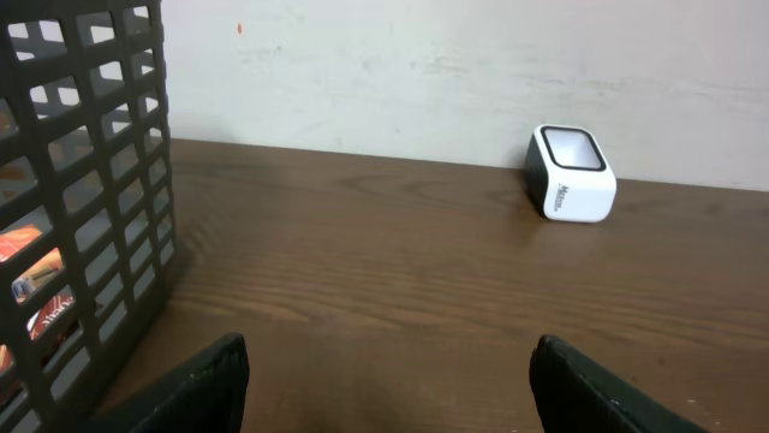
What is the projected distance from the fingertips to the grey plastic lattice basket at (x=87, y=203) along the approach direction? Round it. around 10 cm
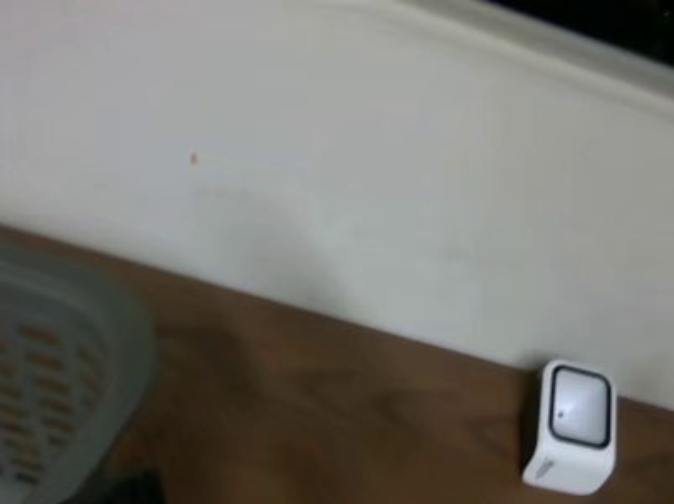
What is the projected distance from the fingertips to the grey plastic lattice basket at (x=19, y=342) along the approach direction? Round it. around 20 cm
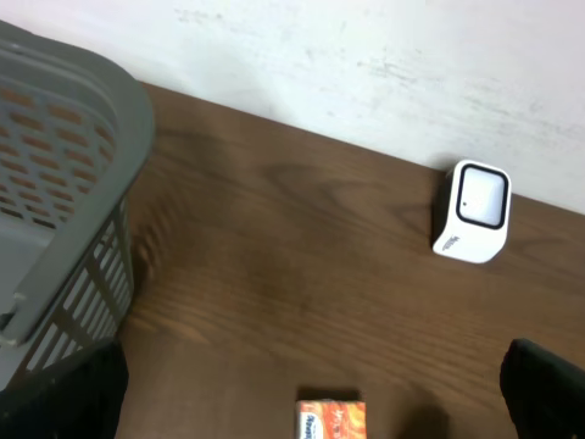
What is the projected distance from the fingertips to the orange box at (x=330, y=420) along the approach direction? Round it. around 20 cm
